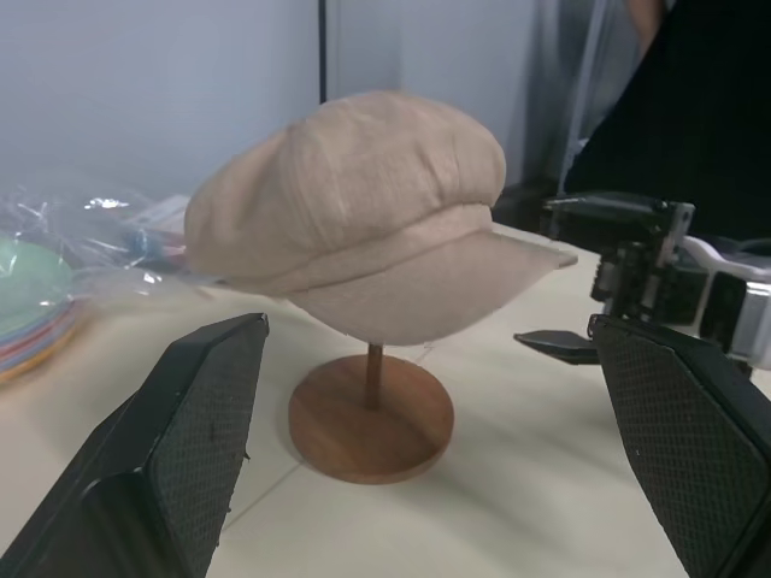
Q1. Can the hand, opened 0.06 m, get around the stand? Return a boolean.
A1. false

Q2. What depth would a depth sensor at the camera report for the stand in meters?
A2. 0.378 m

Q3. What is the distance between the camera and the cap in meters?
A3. 0.217 m

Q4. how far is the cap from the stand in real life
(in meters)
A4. 0.213 m

